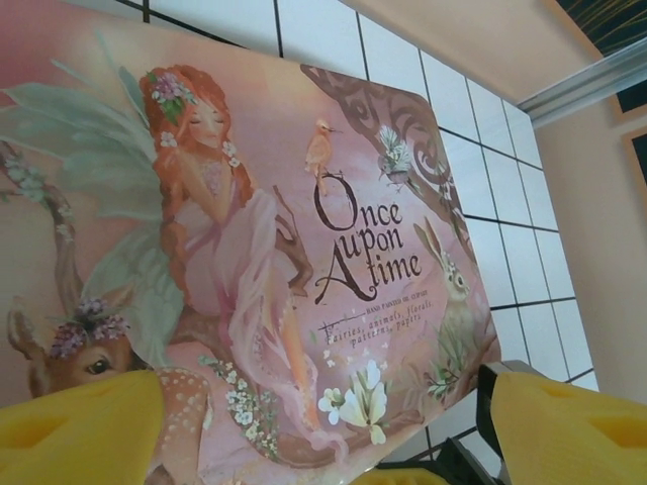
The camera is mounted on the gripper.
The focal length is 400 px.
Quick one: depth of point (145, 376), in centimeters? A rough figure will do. 9 cm
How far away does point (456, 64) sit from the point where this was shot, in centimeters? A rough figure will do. 51 cm
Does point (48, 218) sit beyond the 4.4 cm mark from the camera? Yep
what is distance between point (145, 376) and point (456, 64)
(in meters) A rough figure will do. 0.54 m
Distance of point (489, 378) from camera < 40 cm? Yep
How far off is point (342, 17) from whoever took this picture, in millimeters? 369 mm
